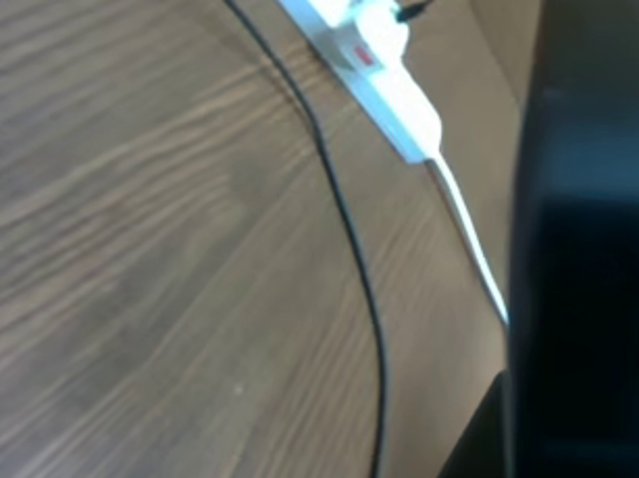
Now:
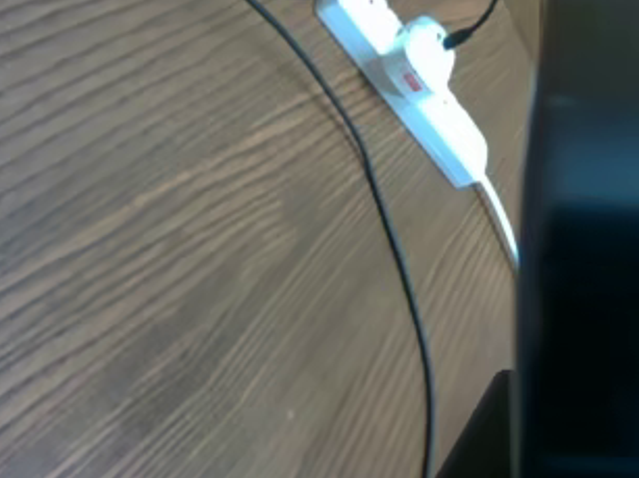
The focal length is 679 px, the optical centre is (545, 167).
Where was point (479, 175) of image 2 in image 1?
[433, 152]
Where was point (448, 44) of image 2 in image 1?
[401, 18]
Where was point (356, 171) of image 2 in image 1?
[307, 145]
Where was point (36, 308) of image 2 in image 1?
out of view
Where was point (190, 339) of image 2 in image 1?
[133, 314]
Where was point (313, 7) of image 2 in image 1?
out of view
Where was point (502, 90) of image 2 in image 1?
[457, 66]
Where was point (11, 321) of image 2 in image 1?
out of view
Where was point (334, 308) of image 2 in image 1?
[283, 283]
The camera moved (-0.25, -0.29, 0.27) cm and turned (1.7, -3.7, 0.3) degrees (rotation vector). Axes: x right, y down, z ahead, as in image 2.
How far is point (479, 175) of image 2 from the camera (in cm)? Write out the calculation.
Match in image 1: (433, 152)
Lens distortion: small
With the camera's turn undone = (433, 152) rotated by (-1.7, 3.7, -0.3) degrees = (478, 173)
Shift in y = 173 - 175 = -2 px, too small to triangulate
Estimated depth ≈ 60.9 cm
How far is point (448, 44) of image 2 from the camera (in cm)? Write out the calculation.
Match in image 1: (401, 18)
Lens distortion: small
With the camera's turn undone = (401, 18) rotated by (-1.7, 3.7, -0.3) degrees = (446, 41)
Shift in y = 41 - 44 = -3 px, too small to triangulate
Estimated depth ≈ 54.3 cm
